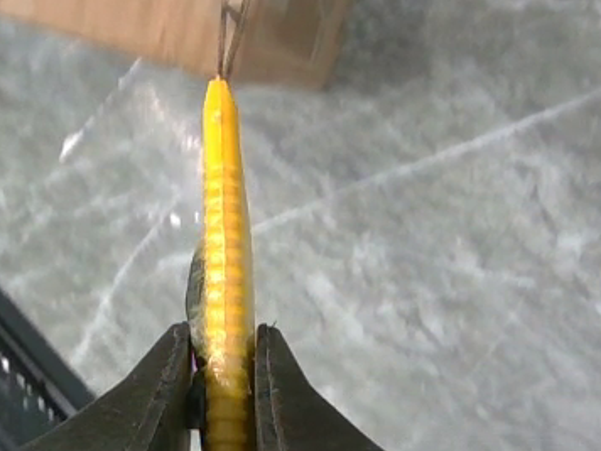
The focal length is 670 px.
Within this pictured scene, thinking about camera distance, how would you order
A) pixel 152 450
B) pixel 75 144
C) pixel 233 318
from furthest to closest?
pixel 75 144, pixel 233 318, pixel 152 450

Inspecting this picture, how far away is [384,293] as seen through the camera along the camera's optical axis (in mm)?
394

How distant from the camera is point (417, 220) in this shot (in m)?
0.385

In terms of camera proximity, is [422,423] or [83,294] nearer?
[422,423]

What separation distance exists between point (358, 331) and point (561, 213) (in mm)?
130

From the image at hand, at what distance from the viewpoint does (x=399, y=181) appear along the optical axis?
0.384 m

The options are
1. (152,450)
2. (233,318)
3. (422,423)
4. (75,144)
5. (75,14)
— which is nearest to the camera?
(152,450)

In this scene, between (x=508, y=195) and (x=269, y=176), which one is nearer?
(x=508, y=195)

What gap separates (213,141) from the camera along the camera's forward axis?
14.6 centimetres

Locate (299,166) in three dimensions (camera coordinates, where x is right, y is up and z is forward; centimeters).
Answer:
(-0.1, 3.4, 39.5)

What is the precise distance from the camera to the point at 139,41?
0.182 metres

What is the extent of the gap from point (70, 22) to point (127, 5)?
1.8 centimetres

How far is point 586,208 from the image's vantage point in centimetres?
36.5

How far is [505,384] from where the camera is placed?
1.265 ft

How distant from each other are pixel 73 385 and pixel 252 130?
0.221 m

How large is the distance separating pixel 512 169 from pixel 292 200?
123 mm

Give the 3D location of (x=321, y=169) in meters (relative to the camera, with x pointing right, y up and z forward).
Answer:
(0.011, 0.032, 0.393)

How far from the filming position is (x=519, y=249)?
37.5 cm

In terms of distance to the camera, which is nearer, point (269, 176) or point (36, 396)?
point (269, 176)

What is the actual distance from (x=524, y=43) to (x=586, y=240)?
0.110 metres

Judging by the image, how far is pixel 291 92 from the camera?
390mm

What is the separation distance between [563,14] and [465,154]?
0.276ft

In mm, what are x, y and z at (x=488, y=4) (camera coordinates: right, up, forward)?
(98, 116, 363)
